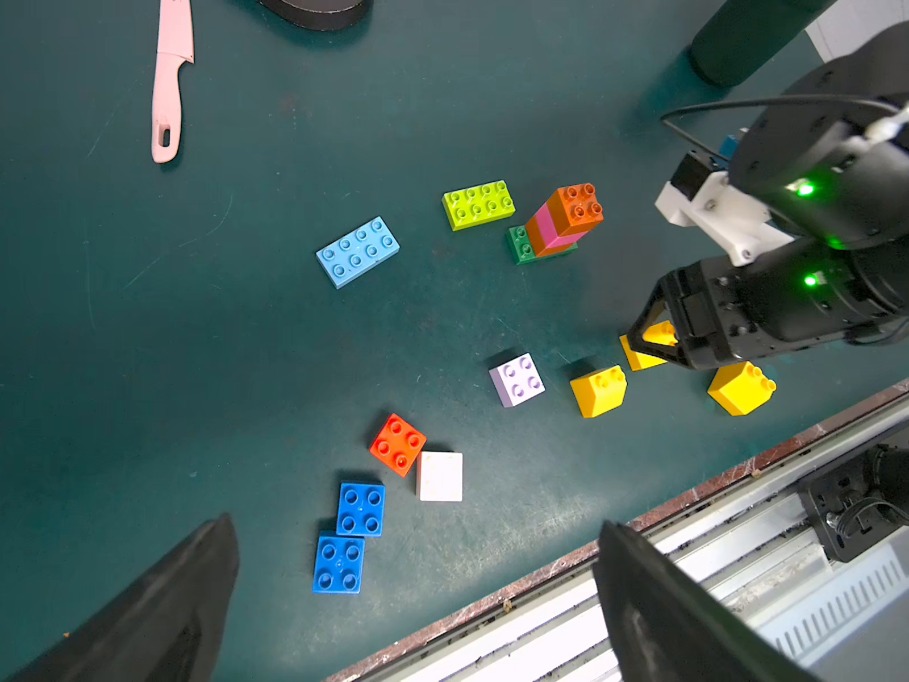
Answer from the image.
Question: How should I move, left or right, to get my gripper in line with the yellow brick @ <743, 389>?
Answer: right

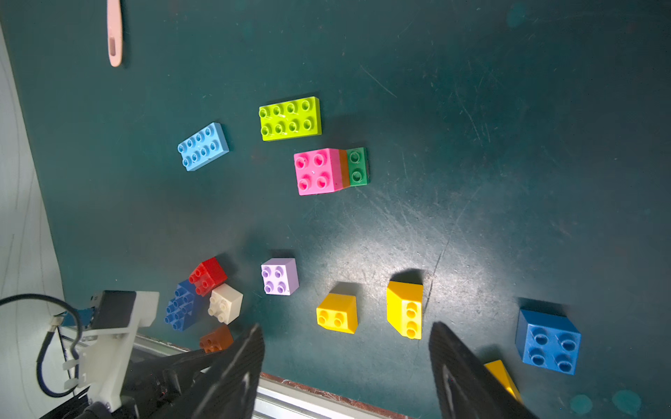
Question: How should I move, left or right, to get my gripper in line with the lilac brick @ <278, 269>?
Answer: left

